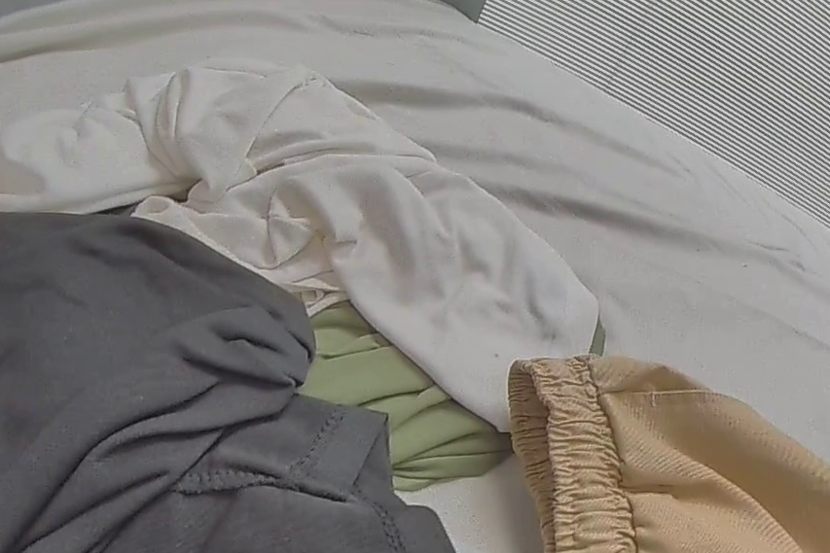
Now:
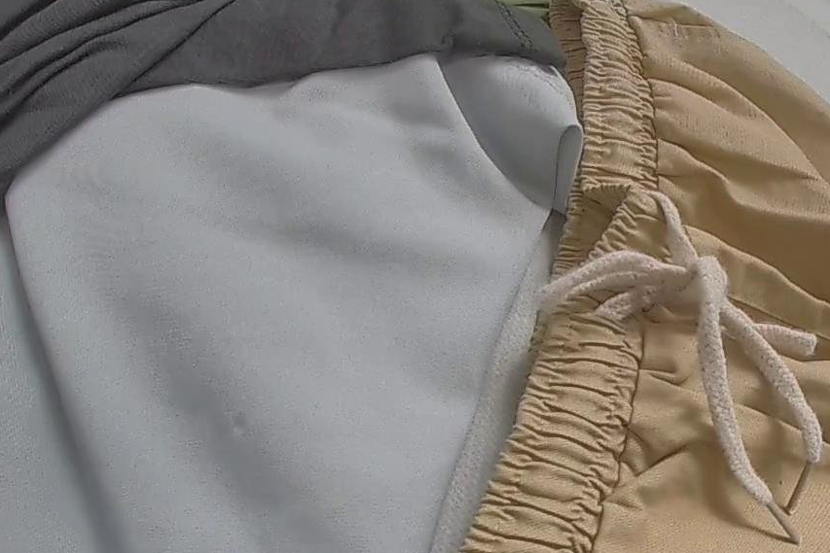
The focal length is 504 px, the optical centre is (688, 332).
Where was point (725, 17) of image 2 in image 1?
[684, 360]
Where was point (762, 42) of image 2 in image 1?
[727, 378]
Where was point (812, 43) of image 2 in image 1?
[782, 349]
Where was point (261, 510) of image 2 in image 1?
out of view
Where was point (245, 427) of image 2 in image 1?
out of view
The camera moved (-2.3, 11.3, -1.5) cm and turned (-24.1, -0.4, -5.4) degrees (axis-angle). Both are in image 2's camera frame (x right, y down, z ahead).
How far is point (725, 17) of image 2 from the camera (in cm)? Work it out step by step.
In image 1: (684, 360)
Lens distortion: too large to triangulate
Estimated depth ≈ 34.5 cm
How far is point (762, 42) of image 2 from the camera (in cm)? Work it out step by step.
In image 1: (727, 378)
Lens distortion: too large to triangulate
Estimated depth ≈ 36.1 cm
